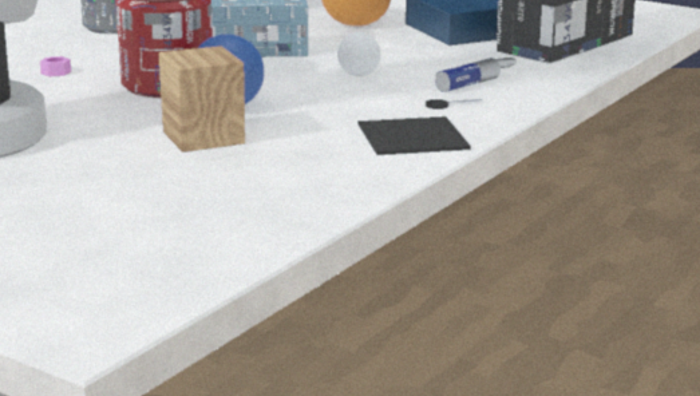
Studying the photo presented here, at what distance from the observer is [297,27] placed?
1299 millimetres

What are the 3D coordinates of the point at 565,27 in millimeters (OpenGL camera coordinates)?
(220, 174, -1295)

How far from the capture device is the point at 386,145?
41.36 inches

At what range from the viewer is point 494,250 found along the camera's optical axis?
2624 millimetres

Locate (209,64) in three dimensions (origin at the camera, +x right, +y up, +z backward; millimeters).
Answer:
(-113, 107, -1028)

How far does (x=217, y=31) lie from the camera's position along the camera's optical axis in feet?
4.243

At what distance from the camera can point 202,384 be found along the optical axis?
2.125 metres

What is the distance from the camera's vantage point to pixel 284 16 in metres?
1.293

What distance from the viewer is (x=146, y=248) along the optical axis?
868mm

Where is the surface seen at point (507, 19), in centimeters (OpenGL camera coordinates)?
(16.3, 18.4, -131.3)

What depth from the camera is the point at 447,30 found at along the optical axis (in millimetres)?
1350

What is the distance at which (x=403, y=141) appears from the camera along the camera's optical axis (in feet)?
3.478
